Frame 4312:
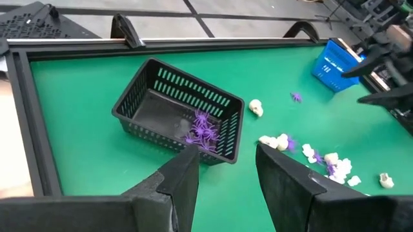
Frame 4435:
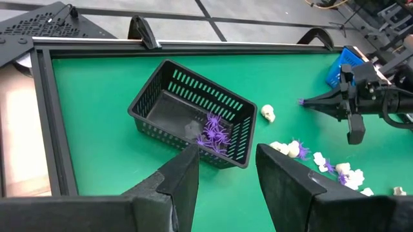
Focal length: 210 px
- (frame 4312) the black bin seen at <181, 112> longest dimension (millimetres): 160
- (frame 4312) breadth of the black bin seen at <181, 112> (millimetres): 110
